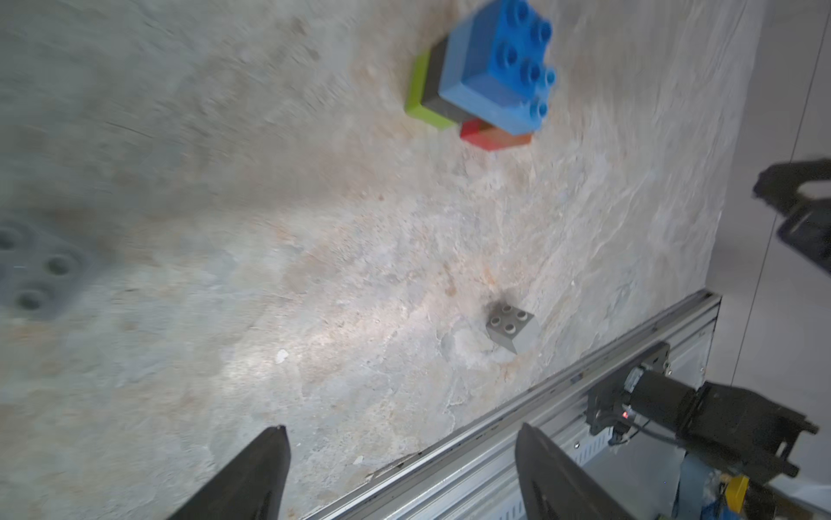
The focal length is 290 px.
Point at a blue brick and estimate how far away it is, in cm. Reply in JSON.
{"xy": [509, 35], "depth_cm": 12.7}
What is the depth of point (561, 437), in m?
0.369
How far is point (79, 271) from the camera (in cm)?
11.9
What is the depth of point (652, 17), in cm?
28.7
